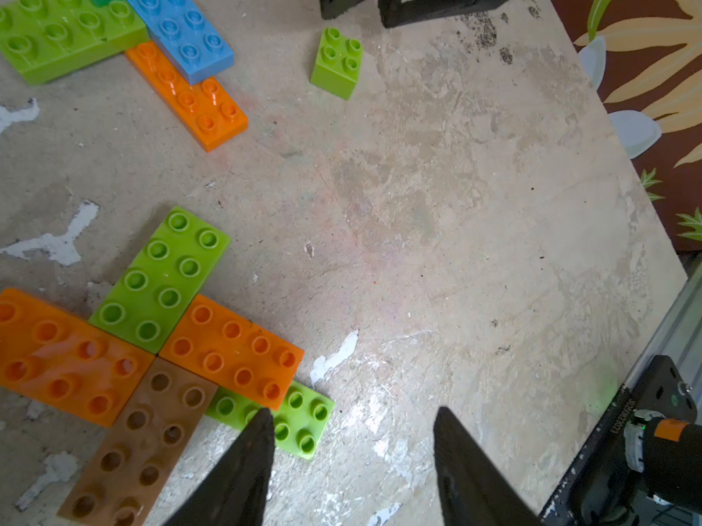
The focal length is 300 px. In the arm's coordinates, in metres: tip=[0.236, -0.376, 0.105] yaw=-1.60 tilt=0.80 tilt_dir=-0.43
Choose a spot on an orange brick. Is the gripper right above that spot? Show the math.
Orange brick: pixel (28, 347)
Where the gripper would land: (302, 387)
Gap right in the image ≈ -0.121 m
Gap up in the image ≈ 0.021 m
Image right, in the arm's axes = (cos(yaw), sin(yaw)) = (cos(-1.60), sin(-1.60)) = (-0.029, -1.000)
Image up, in the arm's axes = (-sin(yaw), cos(yaw)) = (1.000, -0.029)
Move = gap right * image right + gap up * image up = -0.121 * (-0.029, -1.000) + 0.021 * (1.000, -0.029) = (0.025, 0.120) m
Target = tip + move = (0.236, -0.376) + (0.025, 0.120) = (0.261, -0.256) m
Length of the move = sqrt(0.025^2 + 0.120^2) = 0.123 m
Lined up (within 0.02 m)? 0.123 >= 0.02, so no
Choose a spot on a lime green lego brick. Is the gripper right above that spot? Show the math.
Lime green lego brick: pixel (139, 313)
Where the gripper would land: (302, 387)
Gap right in the image ≈ -0.083 m
Gap up in the image ≈ 0.037 m
Image right, in the arm's axes = (cos(yaw), sin(yaw)) = (cos(-1.60), sin(-1.60)) = (-0.029, -1.000)
Image up, in the arm's axes = (-sin(yaw), cos(yaw)) = (1.000, -0.029)
Move = gap right * image right + gap up * image up = -0.083 * (-0.029, -1.000) + 0.037 * (1.000, -0.029) = (0.039, 0.082) m
Target = tip + move = (0.236, -0.376) + (0.039, 0.082) = (0.275, -0.294) m
Length of the move = sqrt(0.039^2 + 0.082^2) = 0.091 m
Lined up (within 0.02 m)? 0.091 >= 0.02, so no
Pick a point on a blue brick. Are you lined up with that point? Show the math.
Blue brick: pixel (189, 40)
Where the gripper would land: (302, 387)
Gap right in the image ≈ -0.078 m
Gap up in the image ≈ 0.183 m
Image right, in the arm's axes = (cos(yaw), sin(yaw)) = (cos(-1.60), sin(-1.60)) = (-0.029, -1.000)
Image up, in the arm's axes = (-sin(yaw), cos(yaw)) = (1.000, -0.029)
Move = gap right * image right + gap up * image up = -0.078 * (-0.029, -1.000) + 0.183 * (1.000, -0.029) = (0.185, 0.073) m
Target = tip + move = (0.236, -0.376) + (0.185, 0.073) = (0.421, -0.303) m
Length of the move = sqrt(0.185^2 + 0.073^2) = 0.199 m
Lined up (within 0.02 m)? 0.199 >= 0.02, so no
